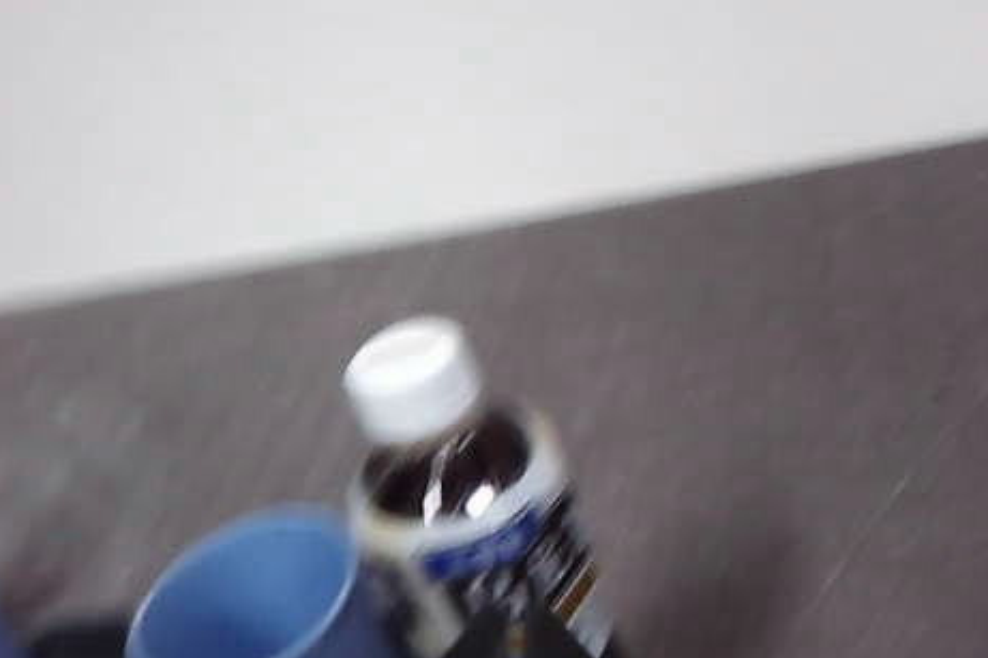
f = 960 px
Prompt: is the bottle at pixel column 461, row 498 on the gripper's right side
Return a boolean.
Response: false

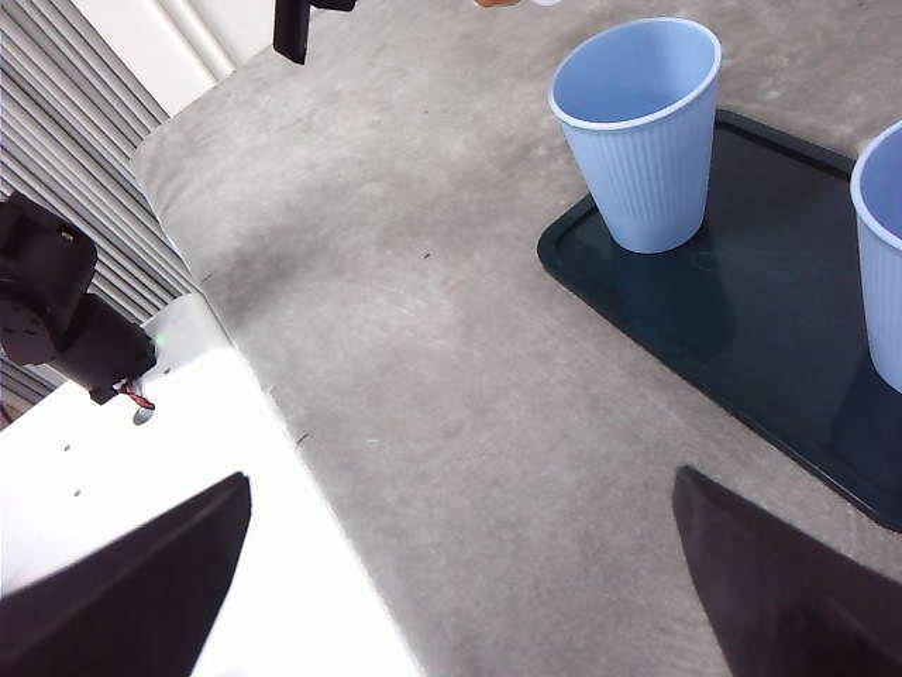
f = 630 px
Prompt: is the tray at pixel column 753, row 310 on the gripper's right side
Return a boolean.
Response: true

